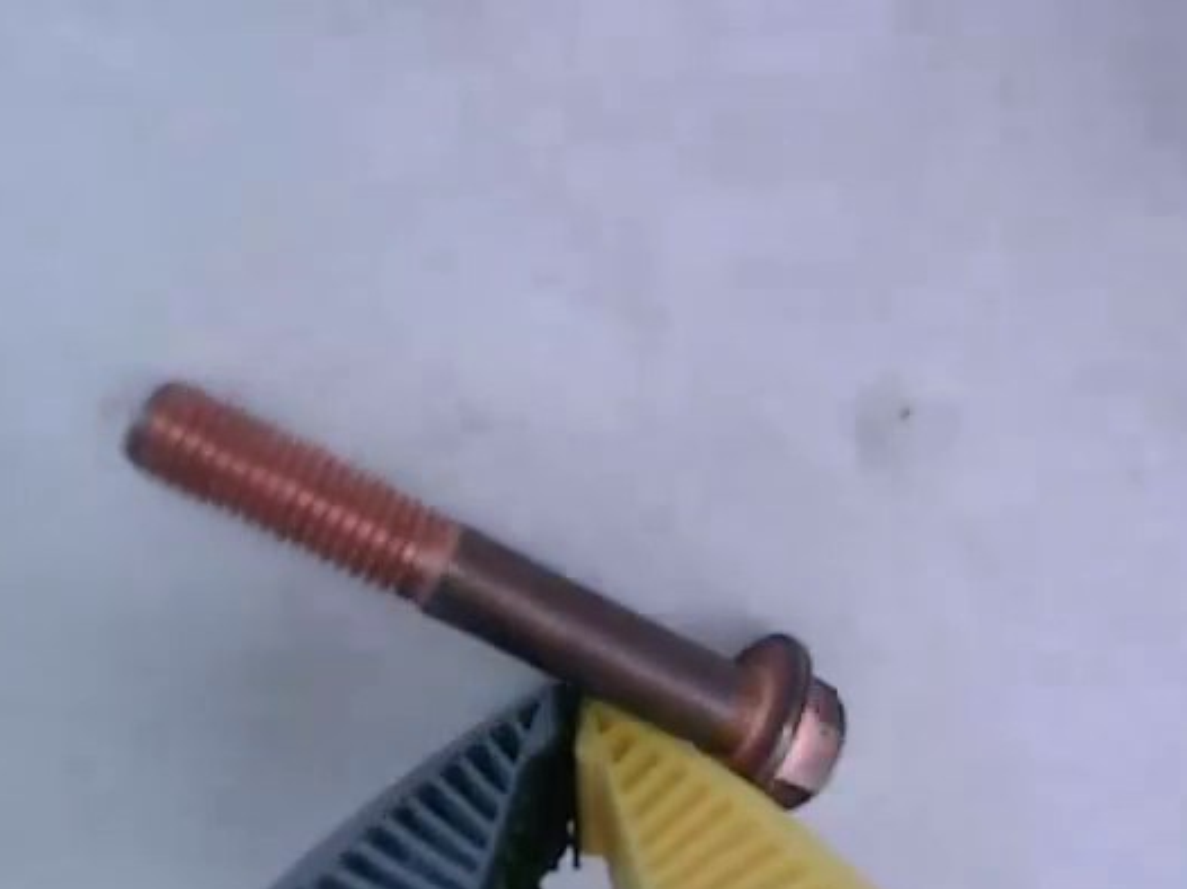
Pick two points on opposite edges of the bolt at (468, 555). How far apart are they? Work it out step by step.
Physical size ≈ 8.7 cm
Edges: (153, 390), (837, 748)
Size in pixels = sqrt((837 - 153)^2 + (748 - 390)^2) = 772 px
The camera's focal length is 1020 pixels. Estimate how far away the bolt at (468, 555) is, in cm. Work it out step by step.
Distance from the camera = focal length * physical size / size in pixels = 1020 * 8.7 / 772 = 11.5 cm
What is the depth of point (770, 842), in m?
0.100
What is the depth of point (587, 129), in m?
0.095
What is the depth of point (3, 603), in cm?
10.8
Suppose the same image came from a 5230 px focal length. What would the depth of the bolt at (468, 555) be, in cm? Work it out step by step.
Distance from the camera = focal length * physical size / size in pixels = 5230 * 8.7 / 772 = 58.9 cm
